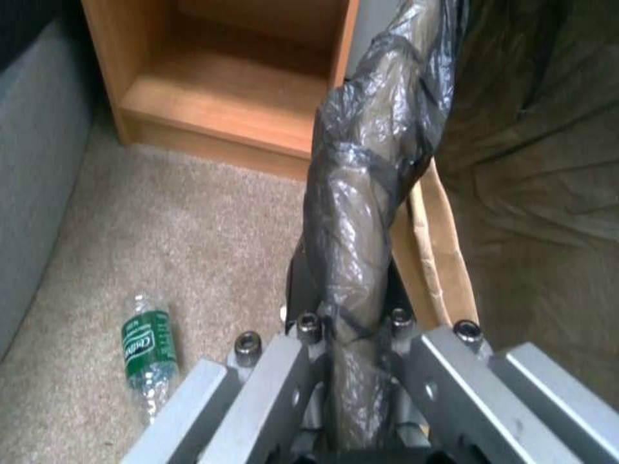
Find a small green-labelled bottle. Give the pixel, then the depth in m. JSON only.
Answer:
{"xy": [147, 350], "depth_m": 0.409}

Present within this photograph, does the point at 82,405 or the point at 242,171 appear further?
the point at 242,171

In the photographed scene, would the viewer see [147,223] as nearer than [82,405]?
No

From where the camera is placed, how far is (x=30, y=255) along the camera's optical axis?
0.459 metres

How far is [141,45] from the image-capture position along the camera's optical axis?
0.633 metres

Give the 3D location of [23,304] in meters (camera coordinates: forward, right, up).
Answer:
(0.453, -0.406, -0.075)

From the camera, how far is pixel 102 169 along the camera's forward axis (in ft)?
1.972

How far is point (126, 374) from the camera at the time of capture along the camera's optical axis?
1.325 ft

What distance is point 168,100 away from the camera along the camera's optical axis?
2.023ft

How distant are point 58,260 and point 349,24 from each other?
21.68 inches

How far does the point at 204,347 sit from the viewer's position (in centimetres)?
48.3

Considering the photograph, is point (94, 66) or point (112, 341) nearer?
point (112, 341)

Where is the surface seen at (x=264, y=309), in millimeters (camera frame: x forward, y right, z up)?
(527, -71, -93)

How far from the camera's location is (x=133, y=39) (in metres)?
0.606

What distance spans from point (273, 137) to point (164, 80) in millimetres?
242

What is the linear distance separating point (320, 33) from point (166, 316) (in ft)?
2.001

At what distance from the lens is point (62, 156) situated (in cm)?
53.6

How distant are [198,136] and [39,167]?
0.832 feet
